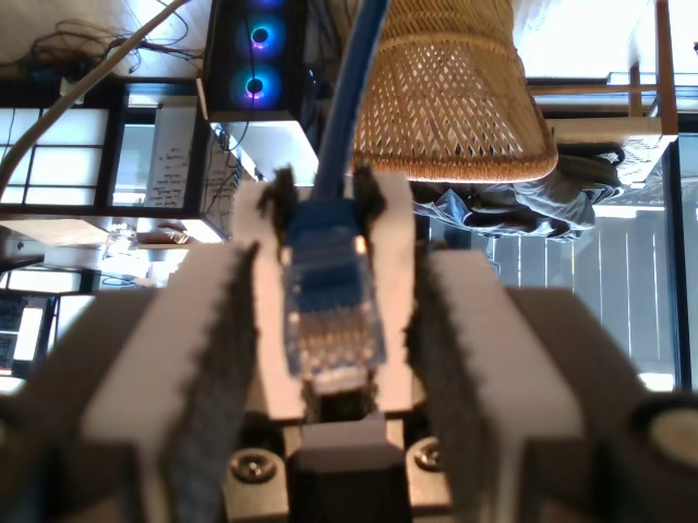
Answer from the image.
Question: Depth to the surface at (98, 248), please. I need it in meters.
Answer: 2.04 meters.

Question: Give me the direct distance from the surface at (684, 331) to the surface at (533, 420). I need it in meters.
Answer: 2.52 meters.

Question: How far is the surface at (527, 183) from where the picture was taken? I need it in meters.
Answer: 1.75 meters.

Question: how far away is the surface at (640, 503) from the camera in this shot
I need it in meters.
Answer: 0.05 meters.

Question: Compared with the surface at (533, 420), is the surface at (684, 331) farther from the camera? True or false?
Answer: True.

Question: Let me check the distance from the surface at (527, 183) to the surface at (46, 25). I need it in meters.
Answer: 1.58 meters.

